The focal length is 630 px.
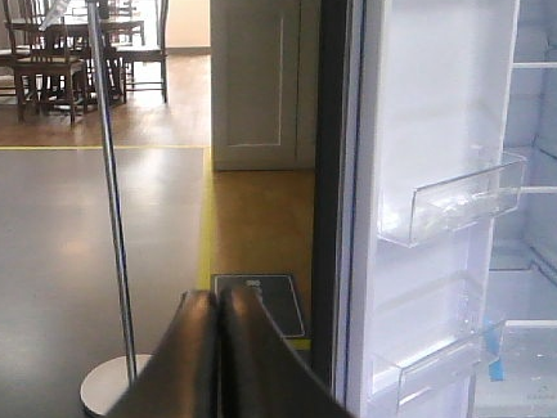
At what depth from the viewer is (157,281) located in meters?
2.355

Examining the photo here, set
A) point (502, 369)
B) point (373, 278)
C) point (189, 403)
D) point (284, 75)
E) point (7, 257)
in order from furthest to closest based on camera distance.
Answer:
point (284, 75), point (7, 257), point (502, 369), point (373, 278), point (189, 403)

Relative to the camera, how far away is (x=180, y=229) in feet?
9.324

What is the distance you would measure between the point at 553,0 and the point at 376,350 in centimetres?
102.6

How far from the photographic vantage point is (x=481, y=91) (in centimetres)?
103.4

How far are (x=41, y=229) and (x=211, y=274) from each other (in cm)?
92.1

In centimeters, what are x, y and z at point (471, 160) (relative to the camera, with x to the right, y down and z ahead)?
(31.0, -8.0, 106.6)

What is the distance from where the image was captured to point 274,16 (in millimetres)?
3483

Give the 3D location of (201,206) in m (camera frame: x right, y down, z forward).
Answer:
(-0.381, -0.011, 3.125)

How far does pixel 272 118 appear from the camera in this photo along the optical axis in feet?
12.164

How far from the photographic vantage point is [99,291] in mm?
2253

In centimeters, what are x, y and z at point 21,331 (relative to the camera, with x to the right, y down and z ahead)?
(-81.8, 39.0, 199.0)

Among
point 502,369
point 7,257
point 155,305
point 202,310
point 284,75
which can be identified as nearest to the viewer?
point 202,310

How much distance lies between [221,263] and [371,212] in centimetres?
164.4

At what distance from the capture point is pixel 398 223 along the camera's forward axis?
92.4 centimetres

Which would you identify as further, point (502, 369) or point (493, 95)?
point (502, 369)

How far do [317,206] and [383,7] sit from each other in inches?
12.18

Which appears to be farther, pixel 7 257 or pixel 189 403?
pixel 7 257

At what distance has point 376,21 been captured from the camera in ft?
2.735

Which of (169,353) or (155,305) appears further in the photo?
(155,305)

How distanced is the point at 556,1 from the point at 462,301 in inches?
32.80

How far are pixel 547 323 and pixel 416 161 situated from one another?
0.604 meters

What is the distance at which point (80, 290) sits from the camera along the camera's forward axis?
2262mm
